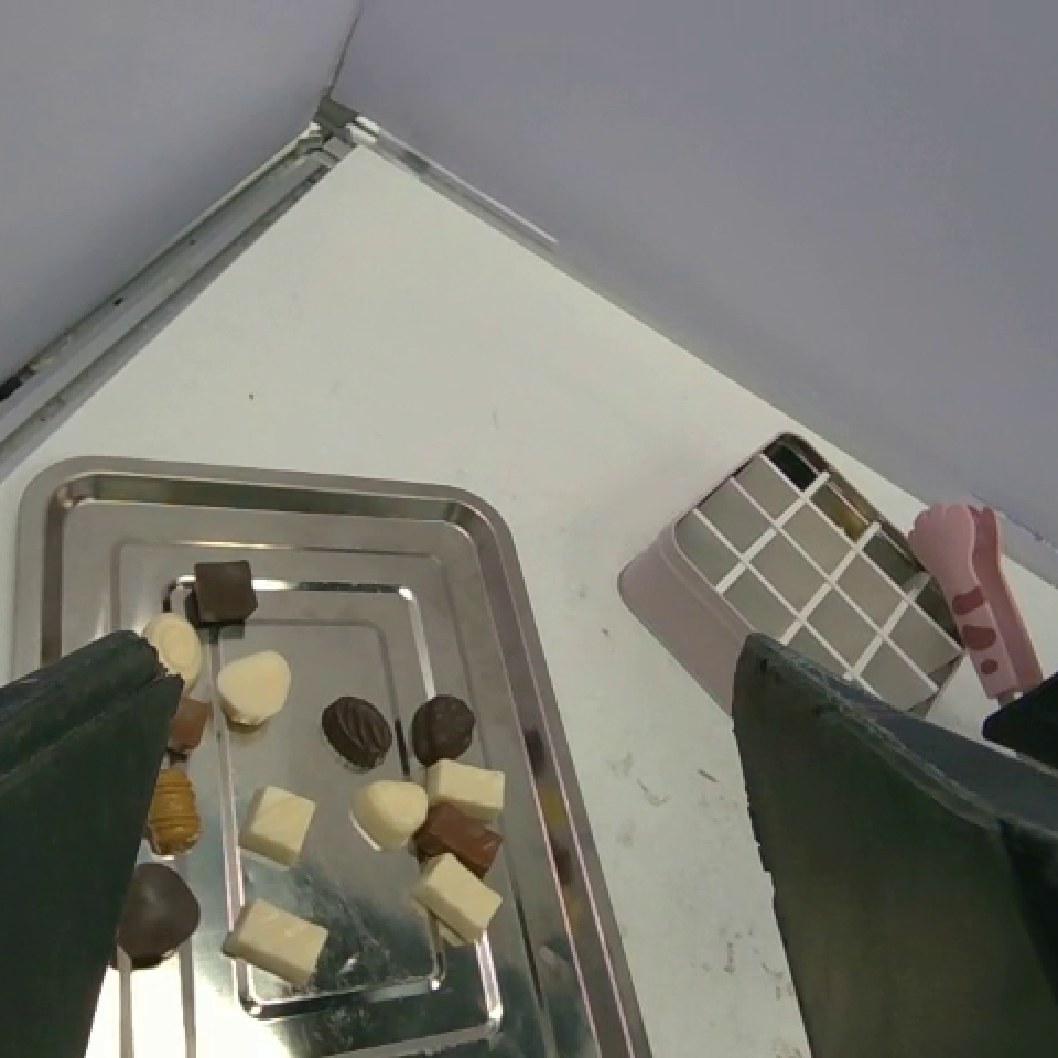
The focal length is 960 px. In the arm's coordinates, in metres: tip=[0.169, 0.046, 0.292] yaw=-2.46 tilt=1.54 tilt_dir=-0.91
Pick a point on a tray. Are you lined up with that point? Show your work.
Tray: pixel (384, 560)
Where the gripper would land if lowered straight down: (153, 1004)
Gap right in the image: about 0.077 m
Gap up in the image: about 0.228 m
Image right, in the arm's axes = (cos(yaw), sin(yaw)) = (cos(-2.46), sin(-2.46)) = (-0.777, -0.630)
Image up, in the arm's axes = (-sin(yaw), cos(yaw)) = (0.630, -0.777)
Move = gap right * image right + gap up * image up = 0.077 * (-0.777, -0.630) + 0.228 * (0.630, -0.777) = (0.084, -0.226) m
New position = tip + move = (0.169, 0.046) + (0.084, -0.226) = (0.253, -0.180) m
Length of the move = sqrt(0.084^2 + (-0.226)^2) = 0.241 m
Lined up (within 0.02 m)? 0.241 >= 0.02, so no
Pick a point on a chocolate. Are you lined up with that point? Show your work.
Chocolate: pixel (358, 732)
Where the gripper would land if lowered straight down: (153, 1004)
Gap right in the image: about 0.067 m
Gap up in the image: about 0.119 m
Image right, in the arm's axes = (cos(yaw), sin(yaw)) = (cos(-2.46), sin(-2.46)) = (-0.777, -0.630)
Image up, in the arm's axes = (-sin(yaw), cos(yaw)) = (0.630, -0.777)
Move = gap right * image right + gap up * image up = 0.067 * (-0.777, -0.630) + 0.119 * (0.630, -0.777) = (0.023, -0.135) m
New position = tip + move = (0.169, 0.046) + (0.023, -0.135) = (0.192, -0.089) m
Length of the move = sqrt(0.023^2 + (-0.135)^2) = 0.137 m
Lined up (within 0.02 m)? 0.137 >= 0.02, so no
